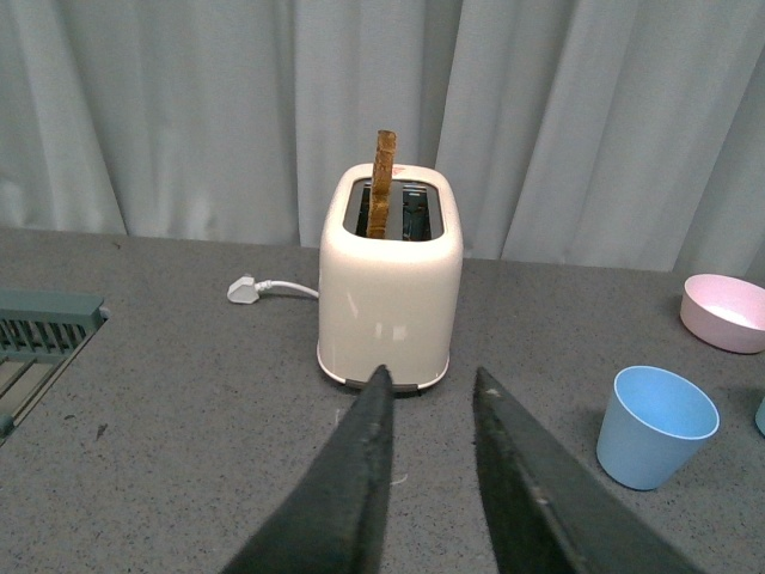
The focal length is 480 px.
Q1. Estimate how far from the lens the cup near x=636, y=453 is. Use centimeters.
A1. It's about 37.5 centimeters away.

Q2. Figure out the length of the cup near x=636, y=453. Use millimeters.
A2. 103 millimeters or so.

